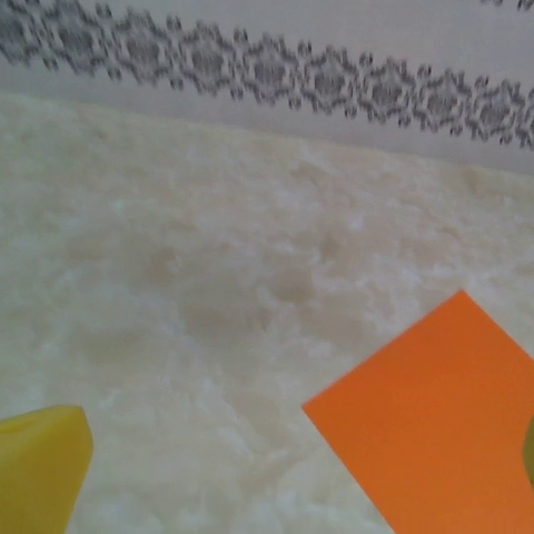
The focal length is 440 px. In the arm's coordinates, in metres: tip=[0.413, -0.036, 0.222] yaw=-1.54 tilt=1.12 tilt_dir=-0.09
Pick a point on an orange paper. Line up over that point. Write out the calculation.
Orange paper: pixel (426, 422)
Going straight down, the gripper lands: below the image
Error right in the image ≈ 0.139 m
Error up in the image ≈ 0.077 m
Image right, in the arm's axes = (cos(yaw), sin(yaw)) = (cos(-1.54), sin(-1.54)) = (0.031, -1.000)
Image up, in the arm's axes = (-sin(yaw), cos(yaw)) = (1.000, 0.031)
Move = error right × image right + error up × image up = 0.139 × (0.031, -1.000) + 0.077 × (1.000, 0.031) = (0.081, -0.137) m
Target = tip + move = (0.413, -0.036) + (0.081, -0.137) = (0.494, -0.173) m
Length of the move = √(0.081² + (-0.137)²) = 0.159 m
Lined up to begin with (within 0.02 m)? 0.159 ≥ 0.02, so no
